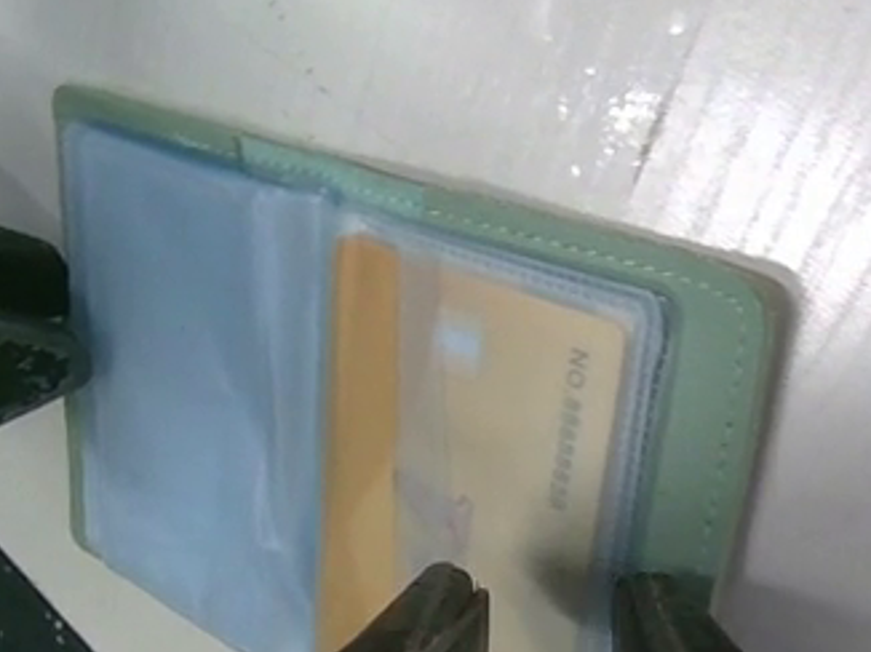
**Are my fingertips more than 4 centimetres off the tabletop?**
nope

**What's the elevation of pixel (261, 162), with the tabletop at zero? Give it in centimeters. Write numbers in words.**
zero centimetres

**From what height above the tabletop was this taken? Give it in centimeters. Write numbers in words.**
thirteen centimetres

